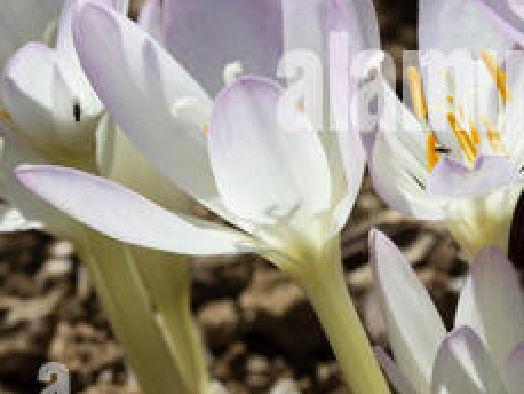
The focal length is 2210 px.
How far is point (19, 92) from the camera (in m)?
0.431
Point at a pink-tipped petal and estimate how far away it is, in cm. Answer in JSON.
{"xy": [129, 214], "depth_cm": 40.6}
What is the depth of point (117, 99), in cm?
41.4
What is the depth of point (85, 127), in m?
0.442
